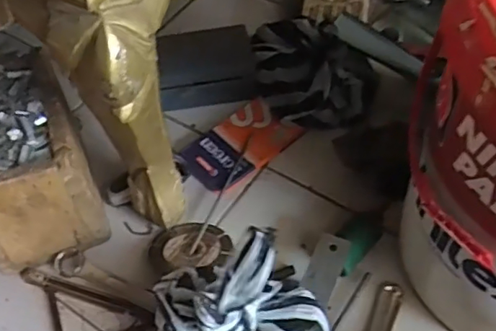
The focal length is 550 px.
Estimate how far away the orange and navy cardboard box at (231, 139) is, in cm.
75.2
